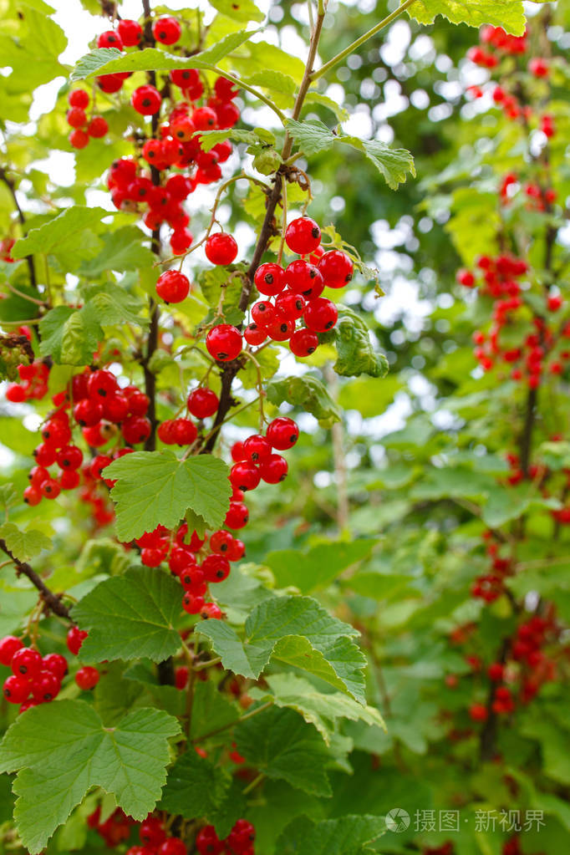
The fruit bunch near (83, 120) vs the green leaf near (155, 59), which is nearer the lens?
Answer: The green leaf is closest.
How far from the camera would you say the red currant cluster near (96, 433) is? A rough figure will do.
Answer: I'd estimate 0.28 m.
